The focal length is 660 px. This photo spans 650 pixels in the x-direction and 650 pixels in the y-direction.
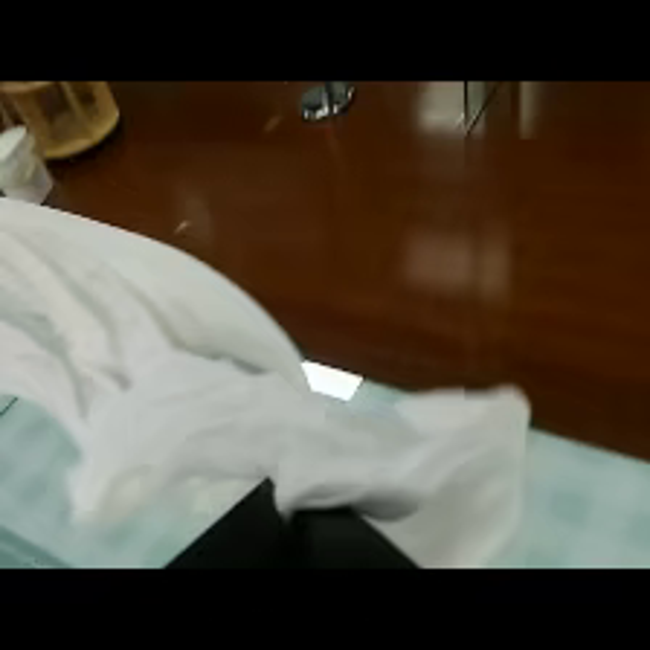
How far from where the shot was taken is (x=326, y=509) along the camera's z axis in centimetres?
16.4

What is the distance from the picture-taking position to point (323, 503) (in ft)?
0.544

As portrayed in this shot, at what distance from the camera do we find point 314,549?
14.6 centimetres

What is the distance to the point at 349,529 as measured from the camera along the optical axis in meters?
0.150
